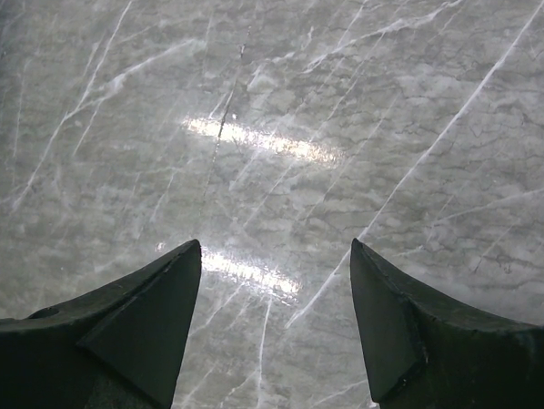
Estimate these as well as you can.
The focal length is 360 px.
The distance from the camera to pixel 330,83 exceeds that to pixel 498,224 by 1.4 in.
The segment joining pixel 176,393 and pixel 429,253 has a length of 9.3 in.
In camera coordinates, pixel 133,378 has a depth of 3.4 in.
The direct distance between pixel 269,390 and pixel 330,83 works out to 9.6 in.
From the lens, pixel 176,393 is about 11.9 in away.
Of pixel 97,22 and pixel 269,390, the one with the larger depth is pixel 97,22.
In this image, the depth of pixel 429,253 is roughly 9.8 in.
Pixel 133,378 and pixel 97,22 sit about 13.9 in from each other.
